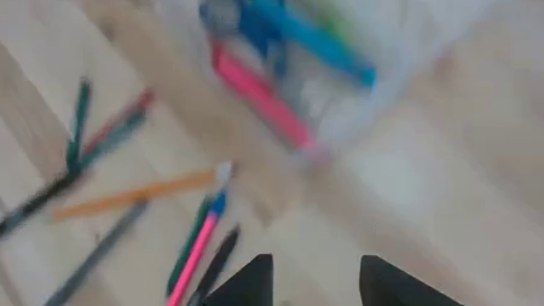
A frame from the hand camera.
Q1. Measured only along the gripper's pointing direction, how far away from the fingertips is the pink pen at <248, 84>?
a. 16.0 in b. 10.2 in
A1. b

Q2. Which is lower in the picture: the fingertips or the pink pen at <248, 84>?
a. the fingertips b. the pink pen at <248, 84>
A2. a

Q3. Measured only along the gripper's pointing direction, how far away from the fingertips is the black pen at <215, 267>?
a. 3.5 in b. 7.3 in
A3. b

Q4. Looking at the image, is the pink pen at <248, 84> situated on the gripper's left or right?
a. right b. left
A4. b

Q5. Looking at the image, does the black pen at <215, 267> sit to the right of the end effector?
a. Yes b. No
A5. b

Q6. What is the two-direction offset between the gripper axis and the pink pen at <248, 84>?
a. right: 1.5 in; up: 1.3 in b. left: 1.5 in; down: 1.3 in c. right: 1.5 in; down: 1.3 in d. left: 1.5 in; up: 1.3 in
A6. d

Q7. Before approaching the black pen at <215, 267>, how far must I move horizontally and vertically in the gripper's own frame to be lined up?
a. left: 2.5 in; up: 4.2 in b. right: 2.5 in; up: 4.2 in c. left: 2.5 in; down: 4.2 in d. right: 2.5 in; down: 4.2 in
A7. c

